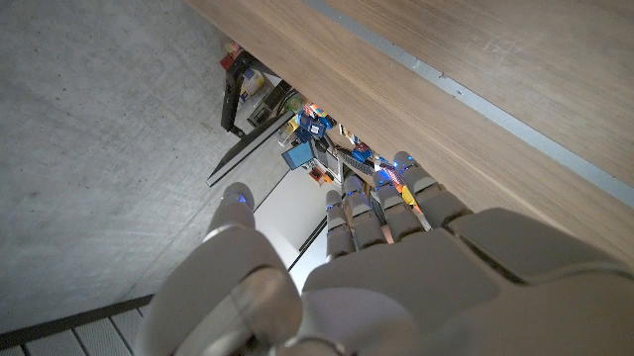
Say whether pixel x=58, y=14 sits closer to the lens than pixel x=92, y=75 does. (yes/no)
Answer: Yes.
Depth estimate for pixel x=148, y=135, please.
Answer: Roughly 100.9 centimetres.
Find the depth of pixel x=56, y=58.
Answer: 66.3 centimetres, roughly.
